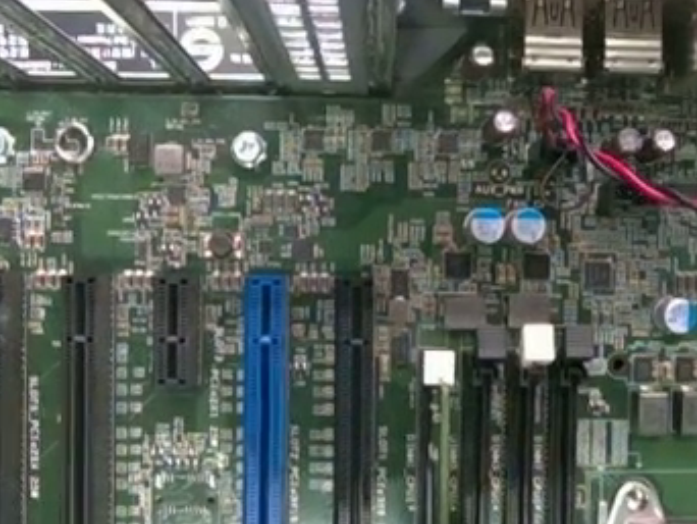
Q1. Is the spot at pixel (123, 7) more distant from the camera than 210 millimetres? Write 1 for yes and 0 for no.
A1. 0

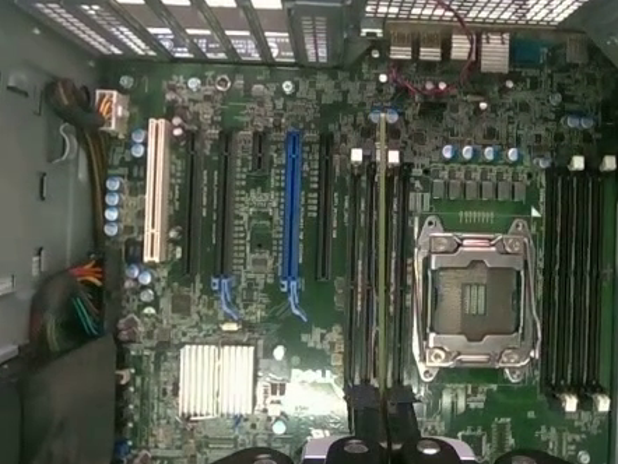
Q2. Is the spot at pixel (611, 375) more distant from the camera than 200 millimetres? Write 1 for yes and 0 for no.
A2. 1

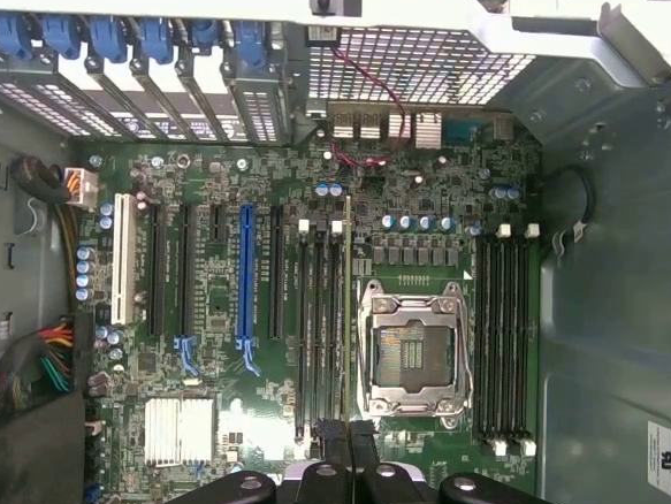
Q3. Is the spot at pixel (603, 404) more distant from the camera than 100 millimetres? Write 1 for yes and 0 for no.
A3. 1

